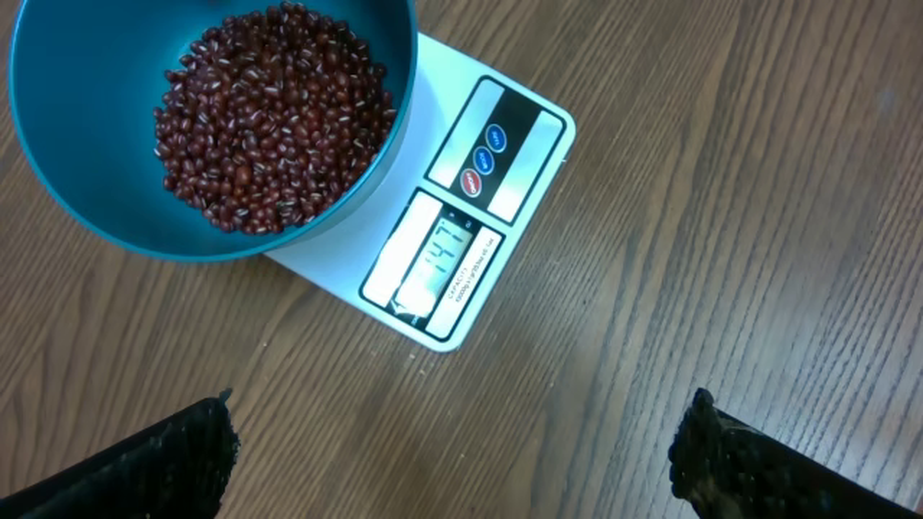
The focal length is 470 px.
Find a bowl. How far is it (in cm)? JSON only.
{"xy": [80, 188], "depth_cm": 18.8}
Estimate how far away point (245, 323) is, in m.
0.272
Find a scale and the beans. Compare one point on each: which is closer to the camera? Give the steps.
Scale: pixel (434, 75), depth ≈ 26.1 cm
Beans: pixel (267, 116), depth ≈ 22.4 cm
Depths: 22.4 < 26.1
Closer: beans
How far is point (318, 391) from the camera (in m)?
0.265
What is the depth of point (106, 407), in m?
0.271
